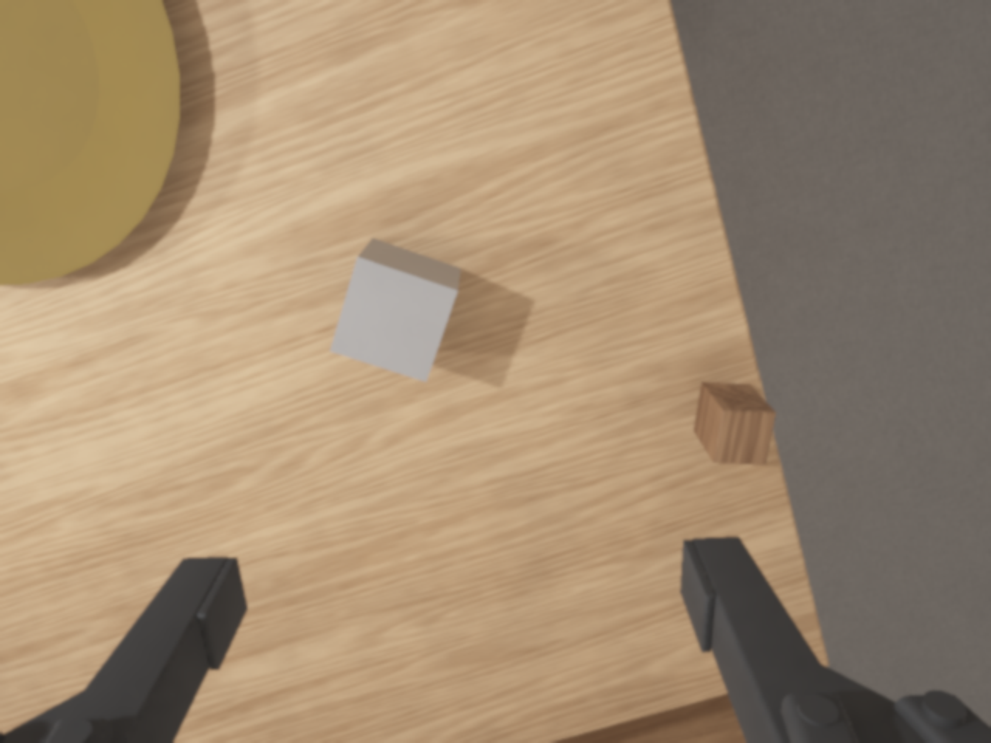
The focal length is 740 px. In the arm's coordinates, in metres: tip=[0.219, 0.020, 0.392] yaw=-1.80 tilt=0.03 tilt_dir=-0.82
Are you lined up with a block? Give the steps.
Block: at (395, 308)
Going straight down, the gripper lands at: (478, 237)
Error right in the picture ≈ -0.045 m
Error up in the picture ≈ -0.026 m
Picture right, in the arm's axes = (cos(yaw), sin(yaw)) = (cos(-1.80), sin(-1.80)) = (-0.227, -0.974)
Picture up, in the arm's axes = (-sin(yaw), cos(yaw)) = (0.974, -0.227)
Move = error right * picture right + error up * picture up = -0.045 * (-0.227, -0.974) + (-0.026) * (0.974, -0.227) = (-0.015, 0.050) m
Target = tip + move = (0.219, 0.020) + (-0.015, 0.050) = (0.204, 0.070) m
Length of the move = sqrt((-0.015)^2 + 0.050^2) = 0.052 m
Lined up (within 0.02 m)? 0.052 >= 0.02, so no
